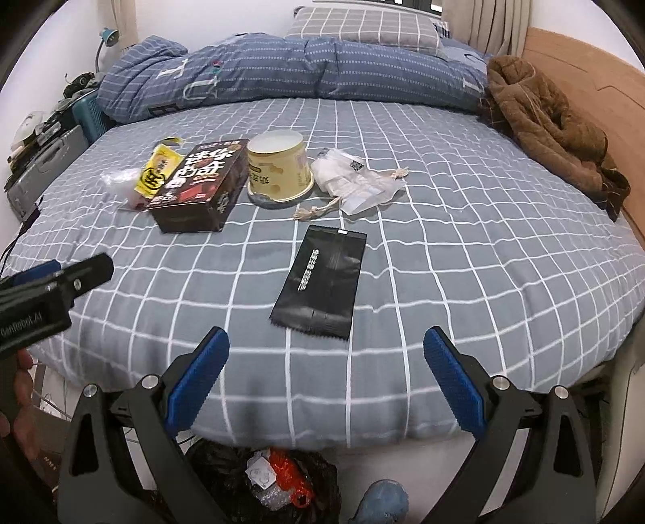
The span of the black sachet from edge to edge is 0.06 m.
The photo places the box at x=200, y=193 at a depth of 0.23 m.
